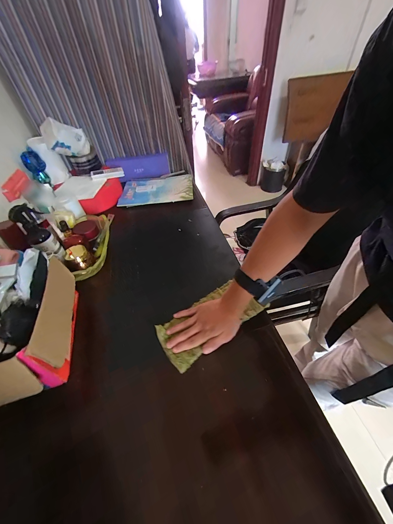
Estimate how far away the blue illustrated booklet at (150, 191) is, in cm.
88.2
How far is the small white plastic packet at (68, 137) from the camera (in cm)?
75.0
